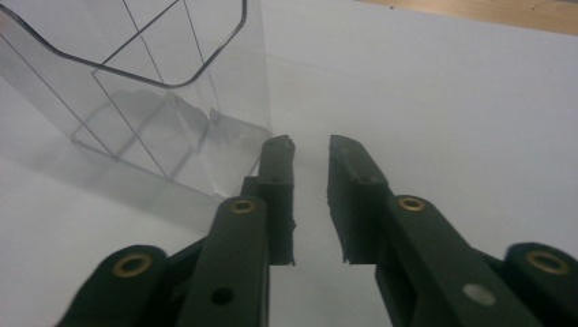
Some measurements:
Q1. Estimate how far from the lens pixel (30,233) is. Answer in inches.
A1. Pixel (30,233) sits about 6.4 in away.

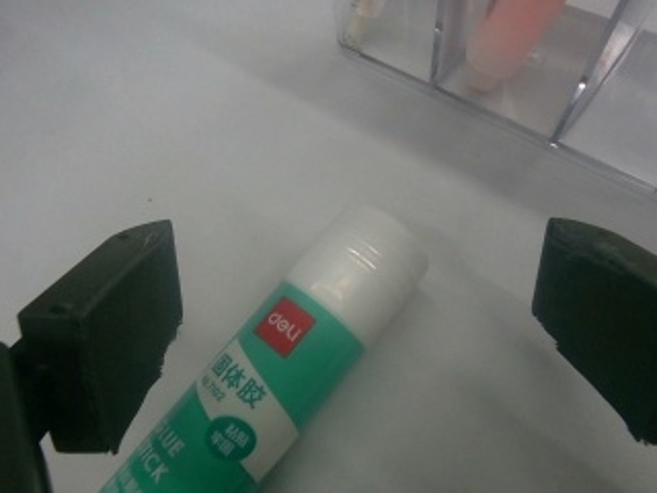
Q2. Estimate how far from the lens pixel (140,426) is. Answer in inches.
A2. Pixel (140,426) sits about 4.4 in away.

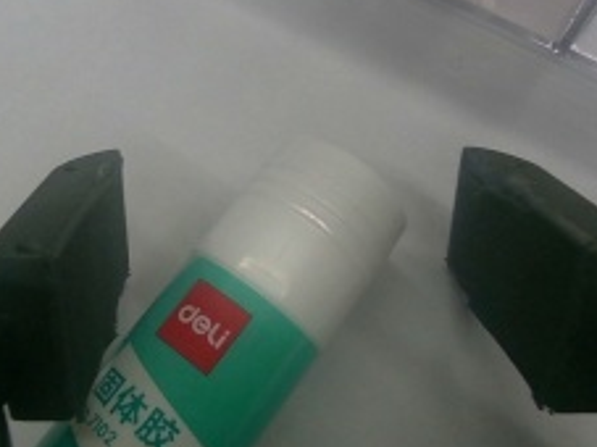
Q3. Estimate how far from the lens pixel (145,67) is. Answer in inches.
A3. Pixel (145,67) sits about 4.8 in away.

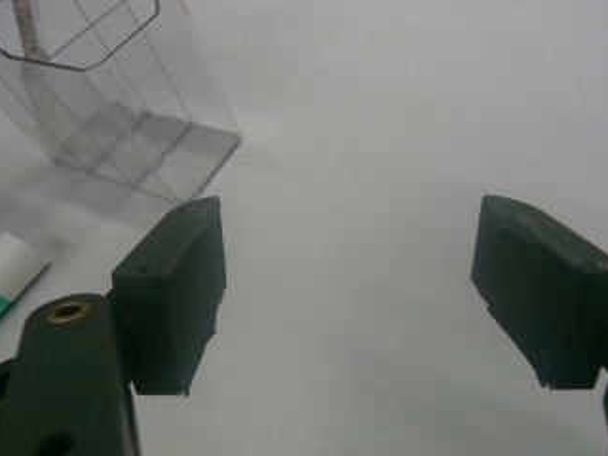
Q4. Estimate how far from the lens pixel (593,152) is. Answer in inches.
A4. Pixel (593,152) sits about 7.6 in away.

